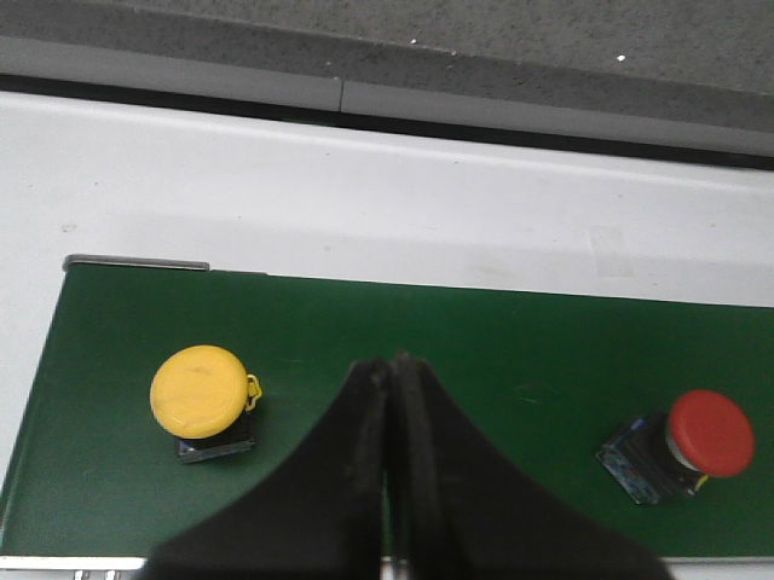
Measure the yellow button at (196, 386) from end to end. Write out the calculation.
Real span ≈ 4.1 cm
Endpoints: (172, 355), (227, 426)
Span in the image = √((227 - 172)² + (426 - 355)²) = 90 px
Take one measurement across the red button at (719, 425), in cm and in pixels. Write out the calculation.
Real span ≈ 3.4 cm
Endpoints: (687, 458), (738, 406)
Span in the image = √((738 - 687)² + (458 - 406)²) = 73 px
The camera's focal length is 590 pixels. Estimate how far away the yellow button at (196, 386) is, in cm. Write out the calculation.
Depth = focal length · real span / span in the image = 590 · 4.1 / 90 = 26.9 cm
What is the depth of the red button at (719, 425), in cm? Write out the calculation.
Depth = focal length · real span / span in the image = 590 · 3.4 / 73 = 27.5 cm
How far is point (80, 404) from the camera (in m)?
0.29
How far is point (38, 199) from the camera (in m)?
0.42
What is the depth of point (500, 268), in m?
0.45
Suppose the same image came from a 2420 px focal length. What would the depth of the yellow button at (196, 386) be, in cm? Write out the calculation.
Depth = focal length · real span / span in the image = 2420 · 4.1 / 90 = 110.2 cm
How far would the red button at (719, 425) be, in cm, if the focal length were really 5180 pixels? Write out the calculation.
Depth = focal length · real span / span in the image = 5180 · 3.4 / 73 = 241.3 cm
